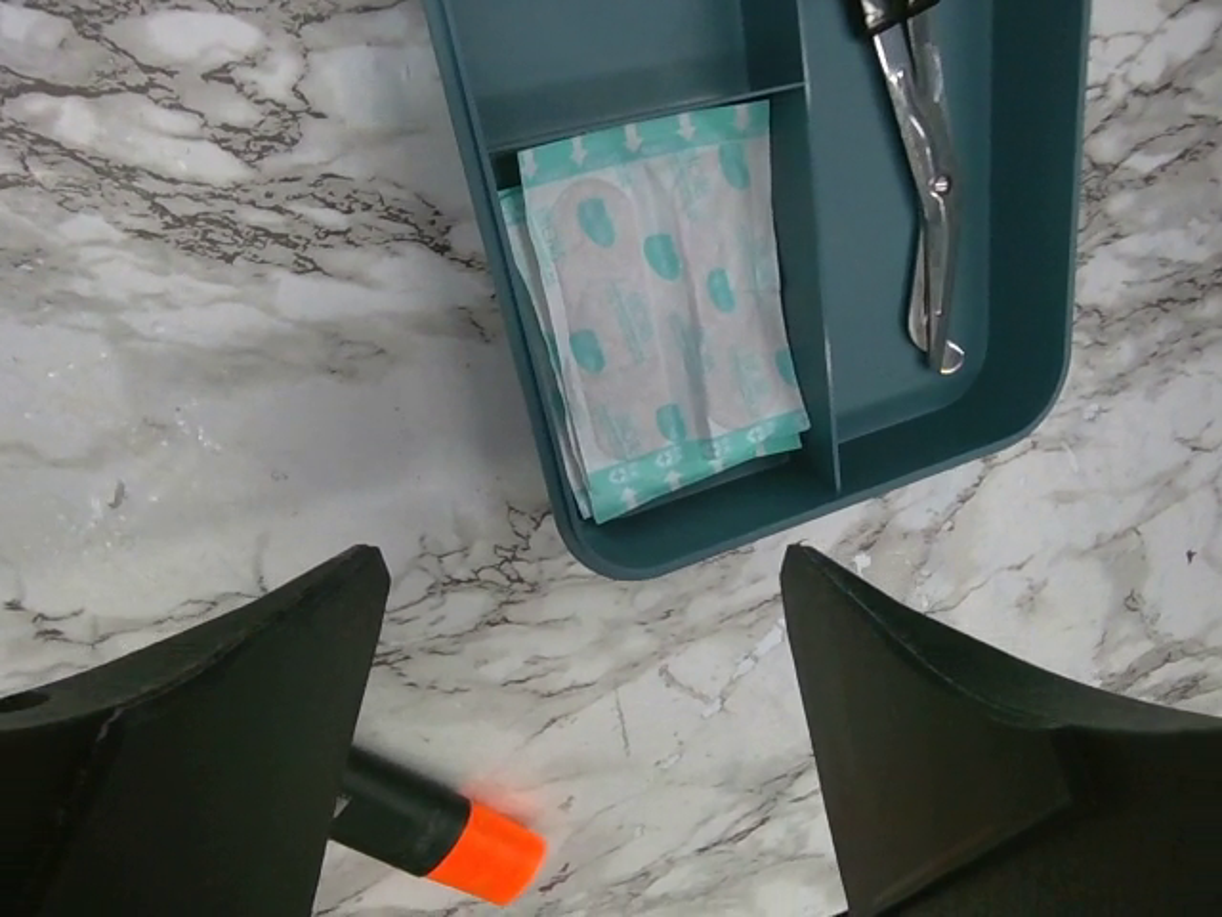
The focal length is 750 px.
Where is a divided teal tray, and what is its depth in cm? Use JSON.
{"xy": [537, 71], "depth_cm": 16.9}
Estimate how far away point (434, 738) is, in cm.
22.4
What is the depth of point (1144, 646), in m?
0.33
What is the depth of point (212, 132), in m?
0.15
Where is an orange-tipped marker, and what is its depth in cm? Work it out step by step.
Pixel: (396, 816)
Edges: (417, 874), (453, 792)
Span in the image = √((453 - 417)² + (874 - 792)²) = 90 px
True span ≈ 2.6 cm
Distance = focal length · true span / span in the image = 750 · 2.6 / 90 = 21.7 cm
